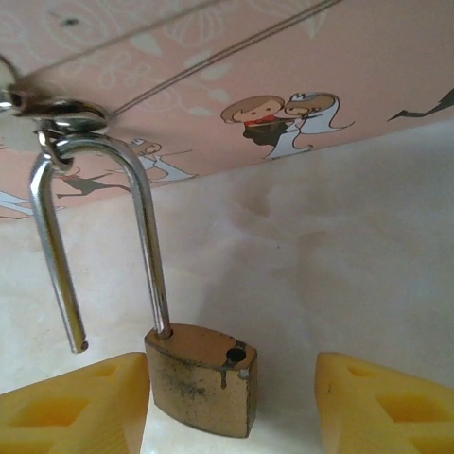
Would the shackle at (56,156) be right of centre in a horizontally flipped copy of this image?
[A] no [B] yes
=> B
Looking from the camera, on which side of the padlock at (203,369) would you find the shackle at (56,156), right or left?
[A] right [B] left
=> B
